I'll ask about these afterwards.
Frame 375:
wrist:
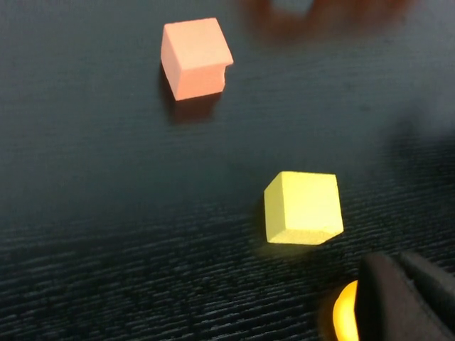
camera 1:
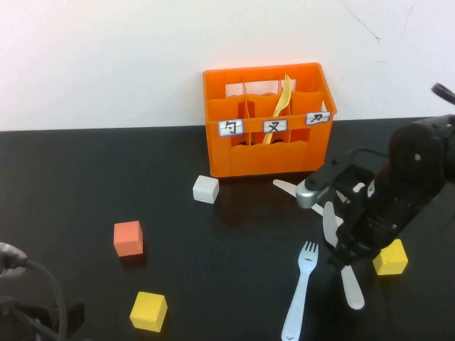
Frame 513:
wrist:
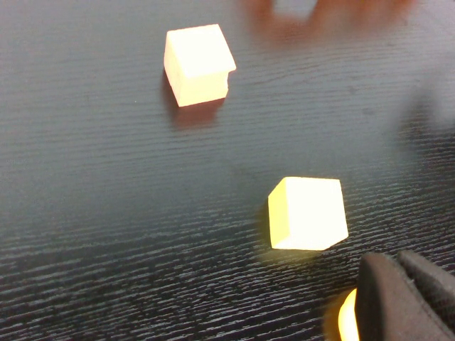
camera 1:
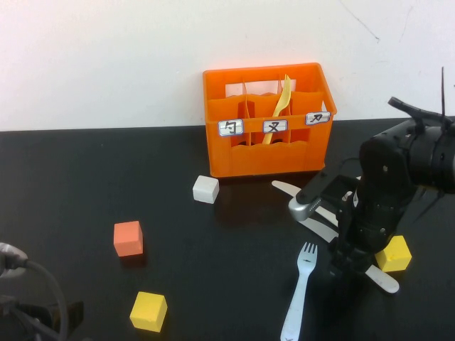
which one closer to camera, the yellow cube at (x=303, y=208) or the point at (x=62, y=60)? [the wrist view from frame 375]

yellow cube at (x=303, y=208)

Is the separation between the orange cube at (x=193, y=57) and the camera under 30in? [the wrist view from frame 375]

yes

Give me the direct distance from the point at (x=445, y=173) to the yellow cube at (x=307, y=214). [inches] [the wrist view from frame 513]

5.8

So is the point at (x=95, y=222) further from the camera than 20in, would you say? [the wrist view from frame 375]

no

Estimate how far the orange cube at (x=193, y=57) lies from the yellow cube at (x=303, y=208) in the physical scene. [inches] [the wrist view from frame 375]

4.8

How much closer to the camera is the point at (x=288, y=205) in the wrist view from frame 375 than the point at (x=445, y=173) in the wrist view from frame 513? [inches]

3.2

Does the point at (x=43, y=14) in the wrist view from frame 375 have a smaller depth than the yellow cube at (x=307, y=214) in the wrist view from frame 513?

no

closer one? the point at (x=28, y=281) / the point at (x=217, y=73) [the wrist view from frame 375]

point at (x=28, y=281)

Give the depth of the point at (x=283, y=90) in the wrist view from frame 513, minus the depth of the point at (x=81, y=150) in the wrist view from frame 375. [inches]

2.3

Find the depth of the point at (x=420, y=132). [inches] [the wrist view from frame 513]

13.7

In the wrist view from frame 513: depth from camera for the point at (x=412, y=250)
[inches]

11.8

